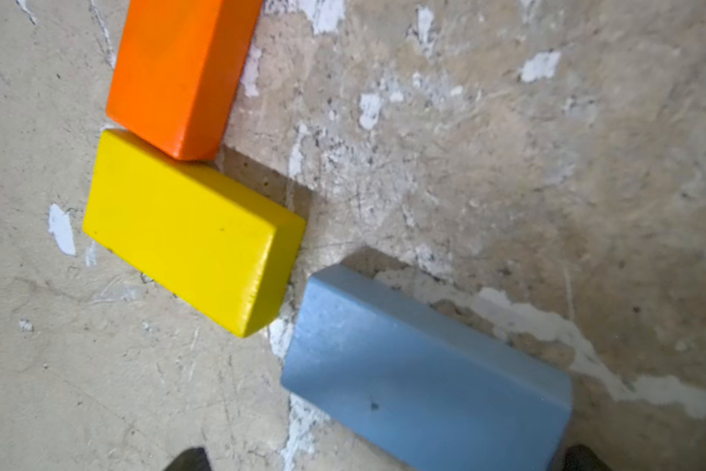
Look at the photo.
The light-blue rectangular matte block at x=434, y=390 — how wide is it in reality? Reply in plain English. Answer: The estimated width of the light-blue rectangular matte block at x=434, y=390 is 3.1 cm.
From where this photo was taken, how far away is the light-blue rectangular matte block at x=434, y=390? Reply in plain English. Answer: The light-blue rectangular matte block at x=434, y=390 is at a depth of 9.4 cm.
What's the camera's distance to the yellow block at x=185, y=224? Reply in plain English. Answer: The yellow block at x=185, y=224 appears at a camera distance of 11.2 cm.
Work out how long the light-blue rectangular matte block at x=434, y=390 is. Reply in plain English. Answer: The estimated length of the light-blue rectangular matte block at x=434, y=390 is 6.0 cm.
